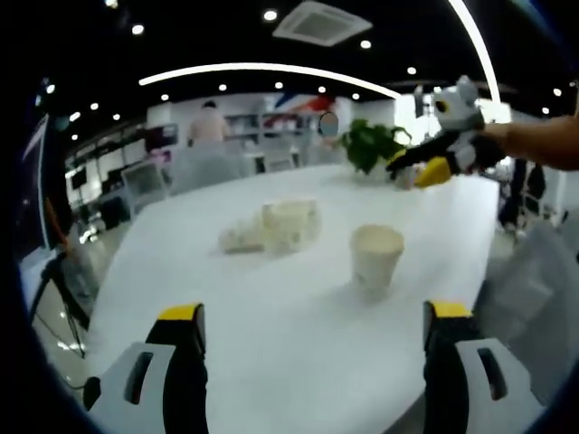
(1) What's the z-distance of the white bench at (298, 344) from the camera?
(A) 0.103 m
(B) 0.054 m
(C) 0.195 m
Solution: C
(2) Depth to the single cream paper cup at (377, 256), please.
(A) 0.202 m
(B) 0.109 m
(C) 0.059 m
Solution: A
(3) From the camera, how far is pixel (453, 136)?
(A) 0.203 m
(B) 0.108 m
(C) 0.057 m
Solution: A
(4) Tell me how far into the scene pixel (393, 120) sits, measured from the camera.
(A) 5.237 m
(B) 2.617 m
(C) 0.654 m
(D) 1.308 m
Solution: A
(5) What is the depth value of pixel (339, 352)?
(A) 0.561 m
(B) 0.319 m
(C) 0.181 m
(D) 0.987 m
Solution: C
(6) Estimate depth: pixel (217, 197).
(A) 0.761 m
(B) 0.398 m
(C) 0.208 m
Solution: A
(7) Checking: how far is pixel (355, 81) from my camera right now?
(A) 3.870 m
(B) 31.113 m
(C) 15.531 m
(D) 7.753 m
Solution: A
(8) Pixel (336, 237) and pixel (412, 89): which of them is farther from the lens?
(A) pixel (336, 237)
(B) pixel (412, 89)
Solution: B
